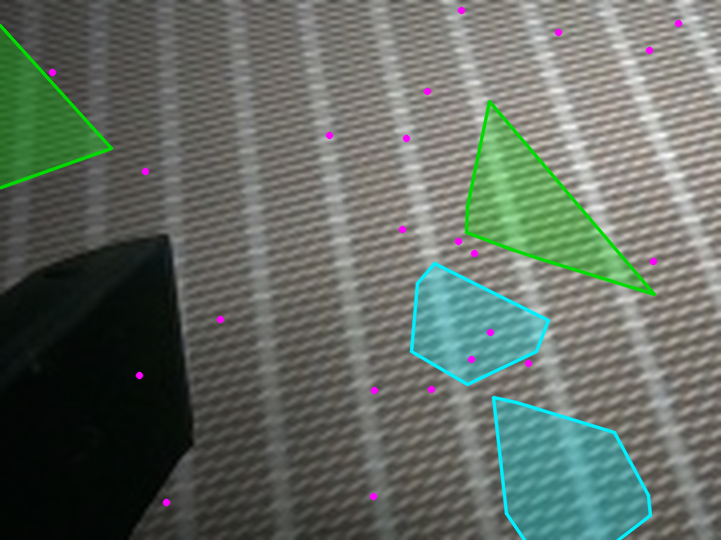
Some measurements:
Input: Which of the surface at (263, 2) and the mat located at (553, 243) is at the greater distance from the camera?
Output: The surface at (263, 2)
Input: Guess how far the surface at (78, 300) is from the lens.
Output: 8.1 centimeters
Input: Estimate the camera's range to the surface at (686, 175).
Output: 12.6 centimeters
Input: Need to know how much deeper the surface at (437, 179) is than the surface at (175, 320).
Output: 4.2 centimeters
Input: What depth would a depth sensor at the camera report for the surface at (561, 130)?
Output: 13.6 centimeters
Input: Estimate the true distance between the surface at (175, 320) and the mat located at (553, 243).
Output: 5.7 centimeters
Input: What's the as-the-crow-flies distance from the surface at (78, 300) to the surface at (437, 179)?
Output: 6.9 centimeters
